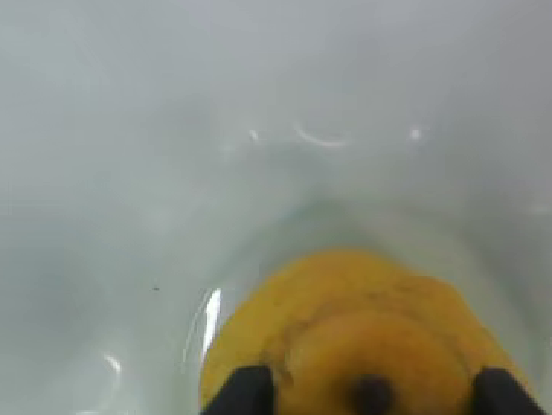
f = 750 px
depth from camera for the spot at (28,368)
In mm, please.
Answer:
178 mm
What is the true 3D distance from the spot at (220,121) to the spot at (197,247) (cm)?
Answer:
3.2 cm
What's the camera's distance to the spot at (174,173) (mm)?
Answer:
182 mm
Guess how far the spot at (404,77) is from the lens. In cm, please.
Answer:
18.6 cm
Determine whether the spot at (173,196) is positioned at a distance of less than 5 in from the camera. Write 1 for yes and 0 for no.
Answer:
0
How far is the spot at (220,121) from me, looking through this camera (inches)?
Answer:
7.3 in
